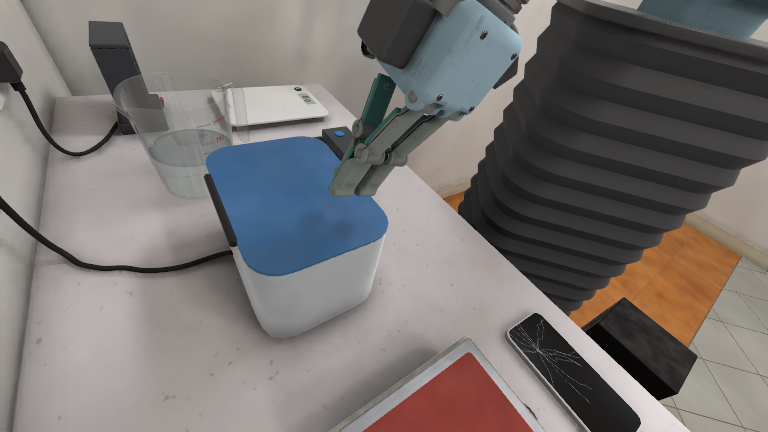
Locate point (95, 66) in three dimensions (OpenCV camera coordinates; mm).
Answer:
(-658, -341, 668)

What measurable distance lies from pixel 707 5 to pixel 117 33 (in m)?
0.877

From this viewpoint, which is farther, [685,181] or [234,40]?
[234,40]

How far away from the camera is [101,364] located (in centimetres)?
27.2

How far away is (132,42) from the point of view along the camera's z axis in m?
0.675

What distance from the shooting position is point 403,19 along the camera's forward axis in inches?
5.83

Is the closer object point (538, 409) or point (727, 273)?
point (538, 409)

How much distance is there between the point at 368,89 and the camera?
1.110 m

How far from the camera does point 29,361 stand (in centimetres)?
26.4

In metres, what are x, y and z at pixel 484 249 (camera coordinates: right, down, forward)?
(0.162, 0.054, 0.471)

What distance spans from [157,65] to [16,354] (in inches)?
28.23

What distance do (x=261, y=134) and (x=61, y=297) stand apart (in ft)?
1.291

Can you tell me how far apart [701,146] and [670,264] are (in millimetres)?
2060

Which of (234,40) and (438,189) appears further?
(438,189)

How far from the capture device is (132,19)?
2.138 feet

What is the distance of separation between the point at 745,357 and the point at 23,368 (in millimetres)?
2533

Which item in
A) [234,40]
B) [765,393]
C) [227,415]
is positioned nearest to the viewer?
[227,415]

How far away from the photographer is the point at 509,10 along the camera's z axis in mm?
157

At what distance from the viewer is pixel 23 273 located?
310mm

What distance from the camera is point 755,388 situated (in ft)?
4.459

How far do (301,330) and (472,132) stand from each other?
5.293ft

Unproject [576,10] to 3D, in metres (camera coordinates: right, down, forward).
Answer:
(0.302, -0.323, 0.459)

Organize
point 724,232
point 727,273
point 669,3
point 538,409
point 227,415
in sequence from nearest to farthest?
1. point 227,415
2. point 538,409
3. point 669,3
4. point 727,273
5. point 724,232
